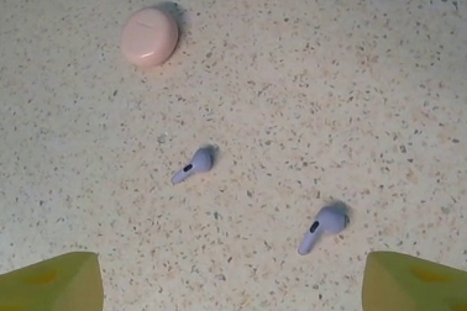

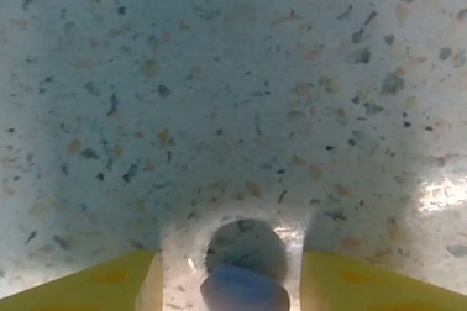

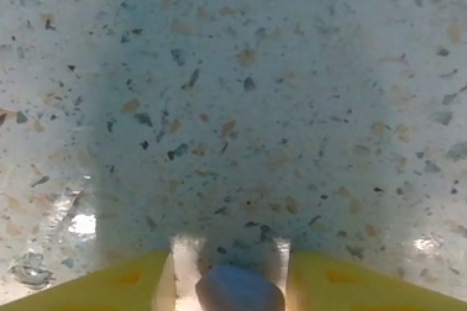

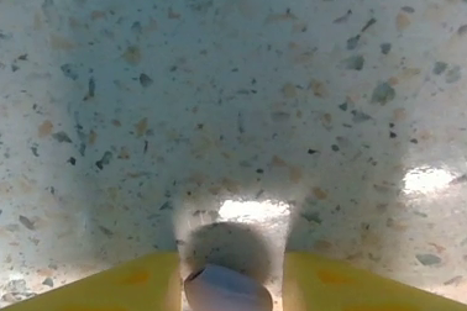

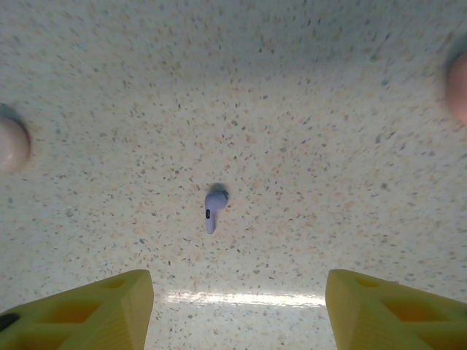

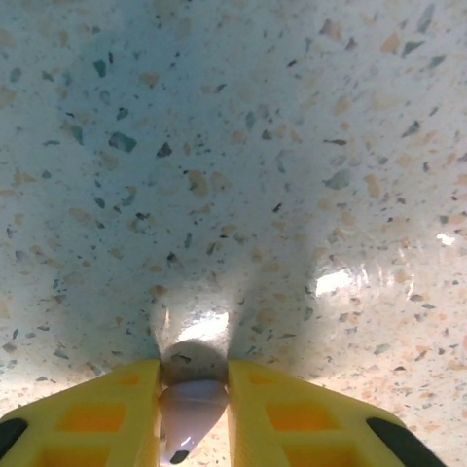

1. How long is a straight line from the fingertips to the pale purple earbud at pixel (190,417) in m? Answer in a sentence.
The fingertips are 0.009 m from the pale purple earbud at pixel (190,417).
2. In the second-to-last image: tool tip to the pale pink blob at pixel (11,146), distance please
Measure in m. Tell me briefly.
Around 0.240 m to the pale pink blob at pixel (11,146).
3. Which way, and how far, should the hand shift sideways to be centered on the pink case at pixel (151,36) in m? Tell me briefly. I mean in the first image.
Estimate: 0.058 m left.
